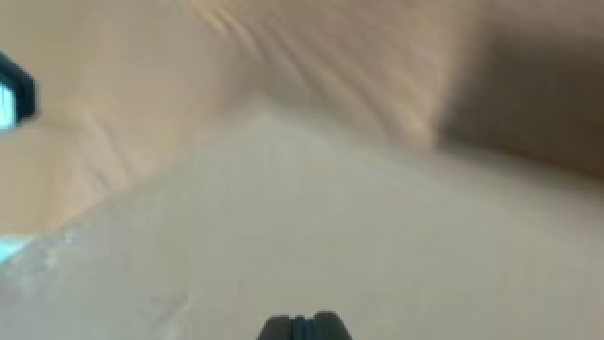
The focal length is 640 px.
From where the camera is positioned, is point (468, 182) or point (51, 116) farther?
point (51, 116)

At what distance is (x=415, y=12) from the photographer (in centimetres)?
33.1

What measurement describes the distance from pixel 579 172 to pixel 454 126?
7.0cm

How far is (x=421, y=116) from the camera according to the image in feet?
1.06

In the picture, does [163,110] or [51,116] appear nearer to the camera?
[163,110]

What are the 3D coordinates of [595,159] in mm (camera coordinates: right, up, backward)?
(113, 4, -244)

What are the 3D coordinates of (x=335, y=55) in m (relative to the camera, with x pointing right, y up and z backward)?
(0.021, 0.071, -0.389)

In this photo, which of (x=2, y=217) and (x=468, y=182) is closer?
(x=468, y=182)

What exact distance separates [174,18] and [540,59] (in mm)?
432

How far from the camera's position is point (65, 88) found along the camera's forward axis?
92.3 cm

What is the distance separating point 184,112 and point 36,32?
421 millimetres

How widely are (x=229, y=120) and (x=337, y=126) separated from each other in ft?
0.48

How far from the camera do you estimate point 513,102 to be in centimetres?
27.7

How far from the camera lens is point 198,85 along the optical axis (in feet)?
1.83

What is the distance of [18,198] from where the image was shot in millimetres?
959

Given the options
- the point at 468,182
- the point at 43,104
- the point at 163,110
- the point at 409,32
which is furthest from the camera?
the point at 43,104

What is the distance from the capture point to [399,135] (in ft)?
1.11

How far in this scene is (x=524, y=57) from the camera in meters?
0.27

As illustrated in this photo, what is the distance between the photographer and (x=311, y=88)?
40.8 cm

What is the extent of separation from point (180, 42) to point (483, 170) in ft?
1.28

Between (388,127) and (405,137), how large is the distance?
0.02m

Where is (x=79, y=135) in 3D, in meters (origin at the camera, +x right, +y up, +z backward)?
(-0.313, 0.049, -0.892)

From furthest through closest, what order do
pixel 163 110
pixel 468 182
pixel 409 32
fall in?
pixel 163 110, pixel 409 32, pixel 468 182
